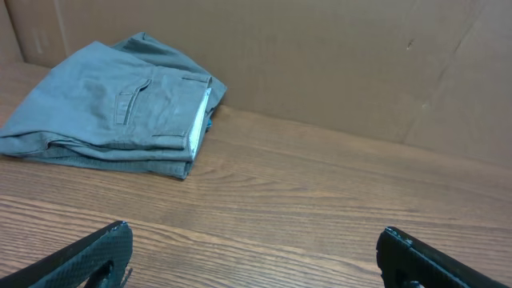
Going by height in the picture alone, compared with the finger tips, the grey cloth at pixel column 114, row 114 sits higher.
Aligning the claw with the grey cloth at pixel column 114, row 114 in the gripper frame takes 20.6 cm to the left and 5.4 cm down.
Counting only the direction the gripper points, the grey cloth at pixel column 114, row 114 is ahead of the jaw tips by 28.5 cm.
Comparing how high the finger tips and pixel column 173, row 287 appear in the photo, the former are higher.
